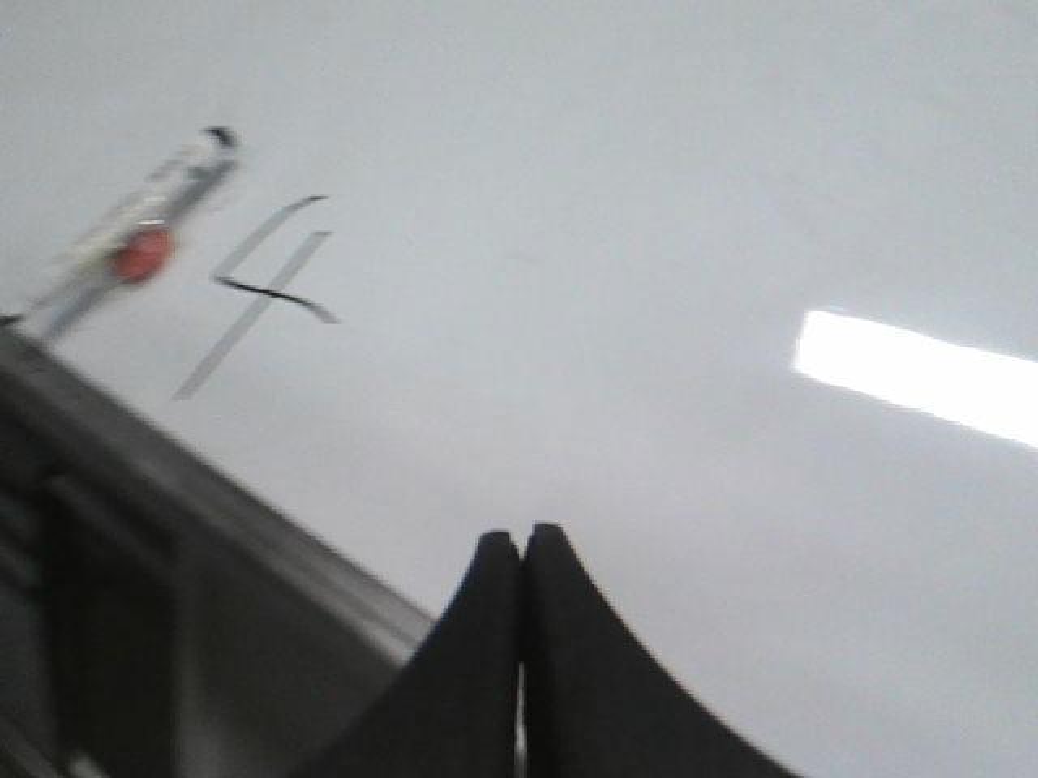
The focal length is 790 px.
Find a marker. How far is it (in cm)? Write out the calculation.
Position in the image: (127, 247)
Endpoints: (33, 333), (236, 147)
Apparent size = sqrt((236 - 33)^2 + (333 - 147)^2) = 275 px
Real size: about 13.4 cm
Depth = focal length * real size / apparent size = 790 * 13.4 / 275 = 38.5 cm
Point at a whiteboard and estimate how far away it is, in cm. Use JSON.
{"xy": [592, 211], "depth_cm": 31.9}
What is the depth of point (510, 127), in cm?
35.2
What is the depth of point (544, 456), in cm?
28.0
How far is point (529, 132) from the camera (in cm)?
34.7
